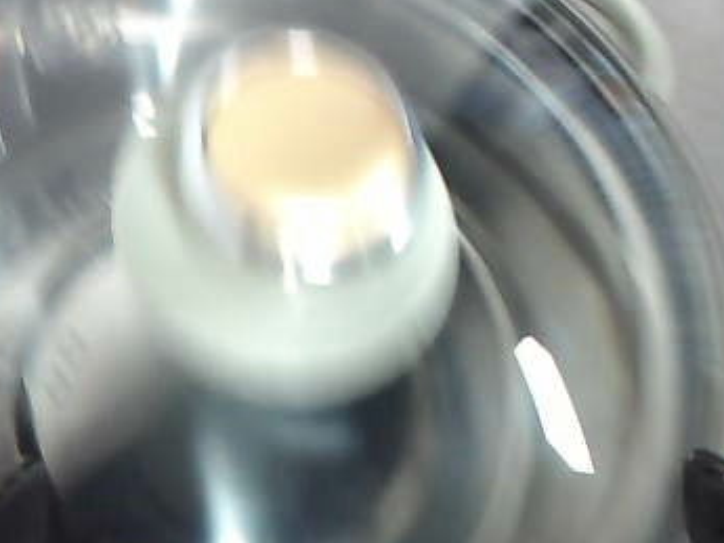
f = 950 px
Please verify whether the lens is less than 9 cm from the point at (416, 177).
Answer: No
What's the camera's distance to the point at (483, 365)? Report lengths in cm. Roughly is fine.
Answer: Roughly 32 cm from the viewpoint.
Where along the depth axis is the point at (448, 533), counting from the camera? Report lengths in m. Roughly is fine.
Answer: Around 0.29 m.
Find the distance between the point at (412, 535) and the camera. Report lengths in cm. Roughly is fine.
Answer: The depth is 29 cm.
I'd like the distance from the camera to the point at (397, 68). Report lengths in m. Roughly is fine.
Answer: Roughly 0.30 m from the viewpoint.
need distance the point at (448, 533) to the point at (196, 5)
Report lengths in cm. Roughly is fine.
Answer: ~17 cm
